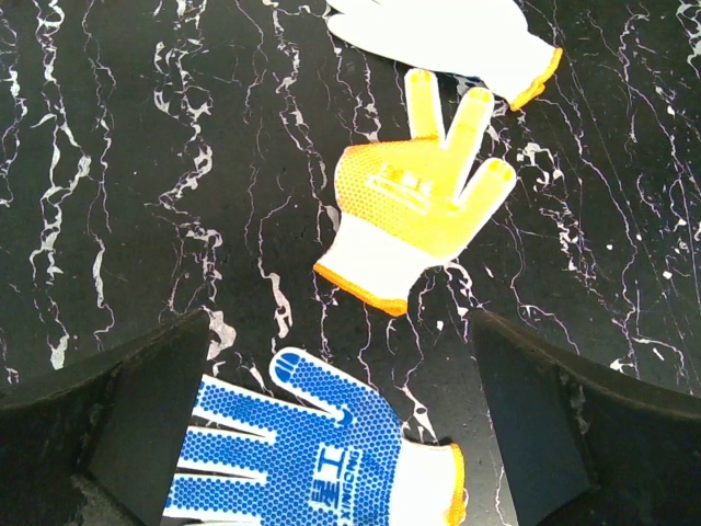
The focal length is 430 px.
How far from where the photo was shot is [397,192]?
331mm

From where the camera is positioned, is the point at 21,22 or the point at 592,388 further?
the point at 21,22

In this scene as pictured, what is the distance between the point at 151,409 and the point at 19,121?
0.412m

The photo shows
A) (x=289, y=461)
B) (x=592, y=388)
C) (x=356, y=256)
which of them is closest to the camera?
(x=592, y=388)

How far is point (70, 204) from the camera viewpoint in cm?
36.6

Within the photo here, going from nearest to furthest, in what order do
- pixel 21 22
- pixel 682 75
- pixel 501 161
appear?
pixel 501 161
pixel 682 75
pixel 21 22

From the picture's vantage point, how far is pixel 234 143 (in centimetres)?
37.8

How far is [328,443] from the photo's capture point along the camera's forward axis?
30.8 cm

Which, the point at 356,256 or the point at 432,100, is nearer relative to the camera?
the point at 356,256

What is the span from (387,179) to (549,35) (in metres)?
0.230

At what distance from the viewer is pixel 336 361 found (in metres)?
0.329

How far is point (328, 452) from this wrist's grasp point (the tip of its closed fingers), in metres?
0.195

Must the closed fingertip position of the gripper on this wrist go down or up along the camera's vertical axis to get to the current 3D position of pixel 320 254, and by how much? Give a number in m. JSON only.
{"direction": "up", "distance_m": 0.028}

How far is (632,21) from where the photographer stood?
40.3 centimetres

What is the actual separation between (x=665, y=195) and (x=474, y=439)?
0.854 ft

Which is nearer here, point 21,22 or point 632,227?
point 632,227

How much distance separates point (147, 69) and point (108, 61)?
3.9 cm

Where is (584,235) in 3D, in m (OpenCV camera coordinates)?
(0.199, -0.026, 0.350)

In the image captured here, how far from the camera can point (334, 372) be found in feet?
1.061

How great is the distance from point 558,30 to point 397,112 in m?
0.179

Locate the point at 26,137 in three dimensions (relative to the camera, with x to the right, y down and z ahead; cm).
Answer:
(-28.5, -11.7, 38.4)

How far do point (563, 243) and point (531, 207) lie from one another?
0.128 ft

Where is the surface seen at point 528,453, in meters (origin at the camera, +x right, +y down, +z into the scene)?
(0.046, 0.046, 0.105)

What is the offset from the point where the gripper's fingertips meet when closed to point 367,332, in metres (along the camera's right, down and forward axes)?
(0.020, 0.032, 0.185)

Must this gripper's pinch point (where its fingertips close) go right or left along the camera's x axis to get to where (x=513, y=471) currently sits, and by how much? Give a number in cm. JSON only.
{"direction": "right", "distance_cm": 4.7}

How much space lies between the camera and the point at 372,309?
338 millimetres

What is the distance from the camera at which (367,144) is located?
0.354m
